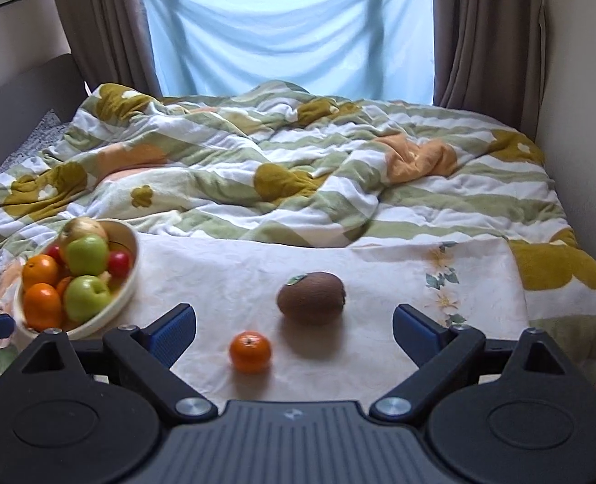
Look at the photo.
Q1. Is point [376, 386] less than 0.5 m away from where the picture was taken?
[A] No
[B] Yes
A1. B

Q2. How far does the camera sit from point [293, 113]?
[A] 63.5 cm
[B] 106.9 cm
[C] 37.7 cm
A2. B

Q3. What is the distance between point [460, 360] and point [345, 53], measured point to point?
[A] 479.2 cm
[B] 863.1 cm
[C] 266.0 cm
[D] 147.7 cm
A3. D

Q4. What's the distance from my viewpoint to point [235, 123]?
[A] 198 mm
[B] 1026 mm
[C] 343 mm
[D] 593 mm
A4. B

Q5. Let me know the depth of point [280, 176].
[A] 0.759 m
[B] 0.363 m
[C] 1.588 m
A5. A

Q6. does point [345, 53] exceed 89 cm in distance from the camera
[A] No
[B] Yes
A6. B

